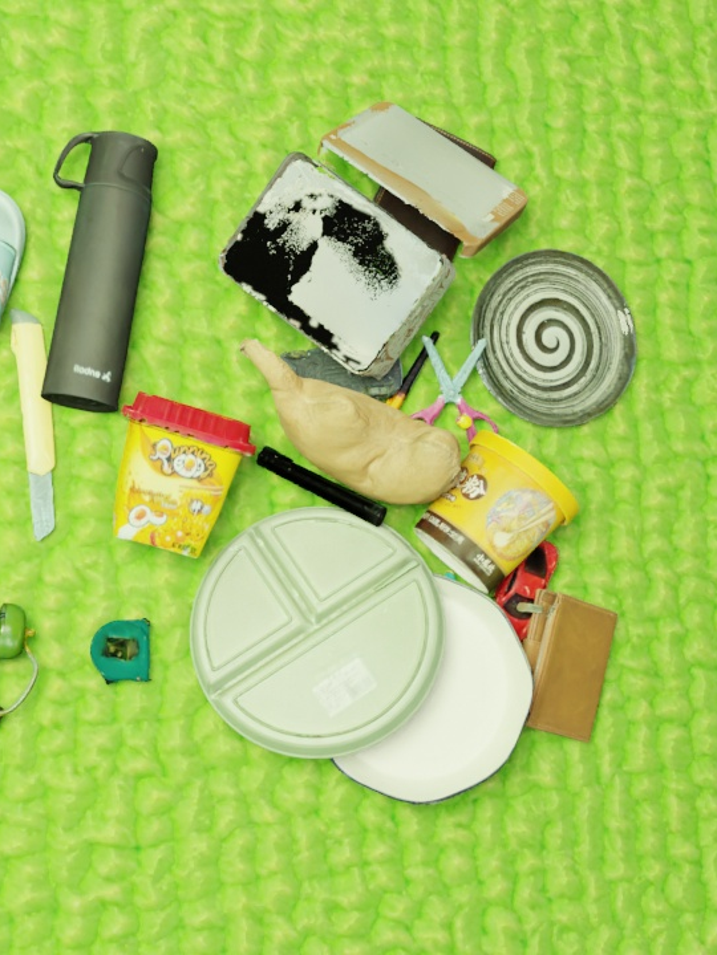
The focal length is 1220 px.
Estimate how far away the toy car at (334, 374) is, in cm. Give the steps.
Edges: (280, 356), (402, 373)
Actual size ≈ 11.6 cm
Size in the image = √((402 - 280)² + (373 - 356)²) = 123 px
Distance = focal length · actual size / size in the image = 1220 · 11.6 / 123 = 115.1 cm
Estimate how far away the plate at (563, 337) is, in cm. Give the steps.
Edges: (553, 250), (553, 426)
Actual size ≈ 17.6 cm
Size in the image = 426 - 250 = 176 px
Distance = focal length · actual size / size in the image = 1220 · 17.6 / 176 = 122.0 cm
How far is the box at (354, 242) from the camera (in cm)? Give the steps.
Edges: (444, 131), (286, 323)
Actual size ≈ 22.5 cm
Size in the image = √((444 - 286)² + (323 - 131)²) = 249 px
Distance = focal length · actual size / size in the image = 1220 · 22.5 / 249 = 110.2 cm
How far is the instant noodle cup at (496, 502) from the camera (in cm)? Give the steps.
Edges: (537, 459), (443, 564)
Actual size ≈ 13.0 cm
Size in the image = √((537 - 443)² + (564 - 459)²) = 141 px
Distance = focal length · actual size / size in the image = 1220 · 13.0 / 141 = 112.5 cm
